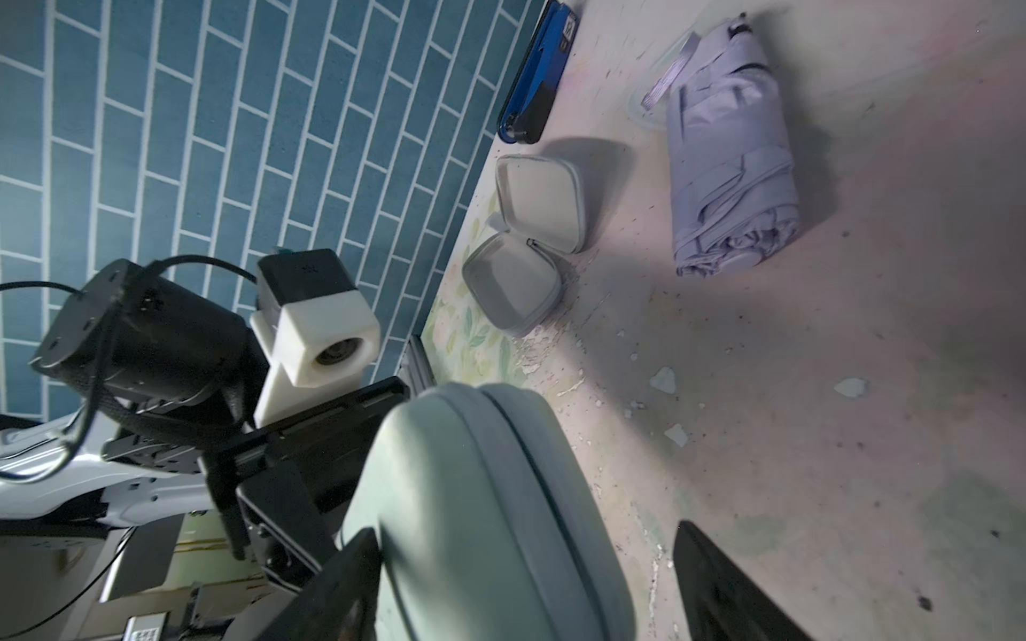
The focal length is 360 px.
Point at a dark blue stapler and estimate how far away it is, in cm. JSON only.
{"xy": [536, 83], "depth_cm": 44.8}
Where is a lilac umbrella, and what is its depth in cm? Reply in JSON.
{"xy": [727, 166], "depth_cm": 20.5}
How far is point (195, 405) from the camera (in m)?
0.217
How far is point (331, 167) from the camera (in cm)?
56.2
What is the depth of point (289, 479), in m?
0.158
